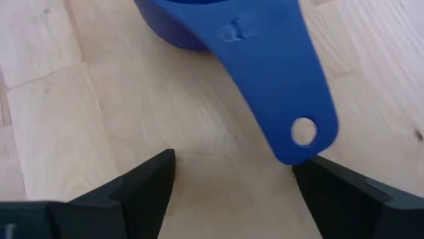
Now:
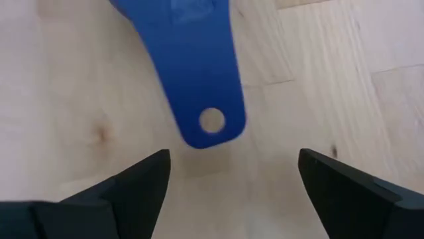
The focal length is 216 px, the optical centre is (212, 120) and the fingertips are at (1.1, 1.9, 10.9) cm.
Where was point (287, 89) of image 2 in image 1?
[347, 83]
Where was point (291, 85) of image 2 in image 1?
[351, 77]
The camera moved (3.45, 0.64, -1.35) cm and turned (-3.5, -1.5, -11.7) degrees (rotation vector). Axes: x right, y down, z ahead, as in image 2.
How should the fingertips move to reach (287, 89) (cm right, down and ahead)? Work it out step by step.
Match in image 1: (347, 83)
Lens distortion: small
Corrected for the turn = (347, 83) rotated by (3.5, 1.5, 11.7) degrees = (362, 98)
Shift in x = 362 - 287 = 75 px
Pixels from centre = 362 - 212 = 150 px
Depth = (focal length * move right - pixels from centre * move ahead) / shift = (216 * 3.45 - 150 * (-1.35)) / 75 = (745.2 - (-202.5)) / 75 = 947.7 / 75 = 12.6 cm
Right of the camera = (x - centre x) * depth / focal length = (287 - 212) * 12.6 / 216 = 4.4 cm
Down from the camera = (y - centre y) * depth / focal length = (89 - 120) * 12.6 / 216 = -1.8 cm
Offset = (right, down, depth) - fingertips = (4.4, -1.8, 12.6) - (1.1, 1.9, 10.9) = (3.3, -3.7, 1.7) cm
Would the fingertips close on that exact spot? no
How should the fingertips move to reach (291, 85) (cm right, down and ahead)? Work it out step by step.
Match in image 1: (351, 77)
Lens distortion: small
Corrected for the turn = (351, 77) rotated by (3.5, 1.5, 11.7) degrees = (368, 93)
Shift in x = 368 - 291 = 77 px
Pixels from centre = 368 - 212 = 156 px
Depth = (focal length * move right - pixels from centre * move ahead) / shift = (216 * 3.45 - 156 * (-1.35)) / 77 = (745.2 - (-210.6)) / 77 = 955.8 / 77 = 12.4 cm
Right of the camera = (x - centre x) * depth / focal length = (291 - 212) * 12.4 / 216 = 4.5 cm
Down from the camera = (y - centre y) * depth / focal length = (85 - 120) * 12.4 / 216 = -2.0 cm
Offset = (right, down, depth) - fingertips = (4.5, -2.0, 12.4) - (1.1, 1.9, 10.9) = (3.4, -3.9, 1.5) cm
Would the fingertips close on that exact spot? no
